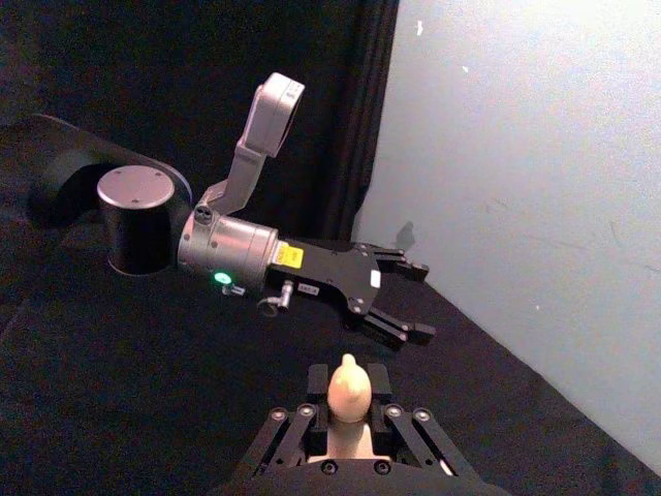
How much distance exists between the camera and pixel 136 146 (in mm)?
852

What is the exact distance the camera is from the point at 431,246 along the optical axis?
0.750m

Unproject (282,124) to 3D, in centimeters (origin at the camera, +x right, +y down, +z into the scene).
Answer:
(-2.9, -7.7, 25.3)

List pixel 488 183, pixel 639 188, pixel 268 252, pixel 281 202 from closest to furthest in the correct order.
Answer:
pixel 268 252
pixel 639 188
pixel 488 183
pixel 281 202

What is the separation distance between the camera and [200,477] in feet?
0.970

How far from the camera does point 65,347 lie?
1.289 ft

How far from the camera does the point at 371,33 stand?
88.8 cm

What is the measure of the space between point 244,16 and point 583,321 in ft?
2.677

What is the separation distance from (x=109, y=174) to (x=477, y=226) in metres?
0.519

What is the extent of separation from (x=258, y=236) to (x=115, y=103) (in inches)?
25.93

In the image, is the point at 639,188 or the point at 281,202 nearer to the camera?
the point at 639,188

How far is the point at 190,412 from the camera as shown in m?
0.350

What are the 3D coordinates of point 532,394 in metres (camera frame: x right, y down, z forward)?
(0.238, 0.170, 0.470)

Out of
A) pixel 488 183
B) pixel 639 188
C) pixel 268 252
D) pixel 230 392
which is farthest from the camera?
pixel 488 183

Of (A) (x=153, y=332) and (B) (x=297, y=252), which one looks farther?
(A) (x=153, y=332)

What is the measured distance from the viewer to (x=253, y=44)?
85.4cm

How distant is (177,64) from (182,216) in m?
0.625

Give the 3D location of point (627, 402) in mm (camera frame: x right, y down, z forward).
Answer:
(314, 162, 422)

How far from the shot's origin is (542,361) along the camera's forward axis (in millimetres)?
518

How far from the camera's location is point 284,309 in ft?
1.078

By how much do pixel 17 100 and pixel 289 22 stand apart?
55.1 centimetres

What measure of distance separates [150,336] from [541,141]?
0.540 meters

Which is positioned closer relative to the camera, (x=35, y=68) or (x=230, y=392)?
(x=230, y=392)
